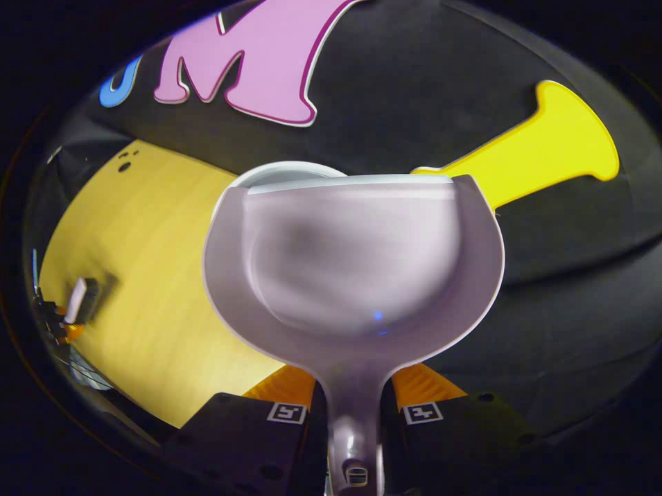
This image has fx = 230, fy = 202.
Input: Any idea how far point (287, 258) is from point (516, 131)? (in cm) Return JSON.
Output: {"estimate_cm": 27.5}
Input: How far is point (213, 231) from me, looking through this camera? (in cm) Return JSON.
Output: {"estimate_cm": 15.6}
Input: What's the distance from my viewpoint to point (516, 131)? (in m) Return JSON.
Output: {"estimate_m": 0.141}
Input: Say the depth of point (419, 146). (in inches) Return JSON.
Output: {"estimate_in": 9.4}
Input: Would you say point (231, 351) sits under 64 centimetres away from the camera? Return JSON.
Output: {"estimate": true}
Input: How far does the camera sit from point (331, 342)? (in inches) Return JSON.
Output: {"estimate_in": 5.7}
